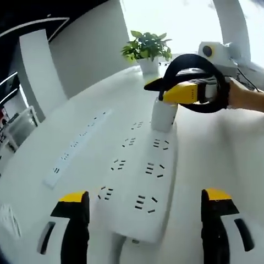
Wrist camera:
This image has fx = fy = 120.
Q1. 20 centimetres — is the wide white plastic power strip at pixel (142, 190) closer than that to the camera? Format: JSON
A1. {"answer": true}

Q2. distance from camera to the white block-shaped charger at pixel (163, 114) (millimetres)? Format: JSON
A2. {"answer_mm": 165}

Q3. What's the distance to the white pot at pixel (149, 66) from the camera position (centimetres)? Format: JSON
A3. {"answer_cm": 73.3}

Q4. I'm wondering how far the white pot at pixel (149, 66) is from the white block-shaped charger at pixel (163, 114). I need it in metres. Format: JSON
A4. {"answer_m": 0.724}

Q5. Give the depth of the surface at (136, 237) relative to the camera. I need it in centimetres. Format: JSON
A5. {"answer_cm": 7.8}

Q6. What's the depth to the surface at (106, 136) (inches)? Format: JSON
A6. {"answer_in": 10.6}

